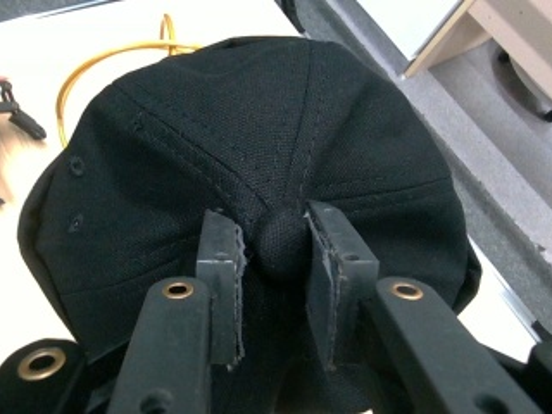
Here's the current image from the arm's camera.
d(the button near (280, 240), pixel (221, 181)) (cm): 2.3
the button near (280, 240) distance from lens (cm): 9.4
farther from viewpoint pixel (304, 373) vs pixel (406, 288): pixel (304, 373)
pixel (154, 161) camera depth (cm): 11.3
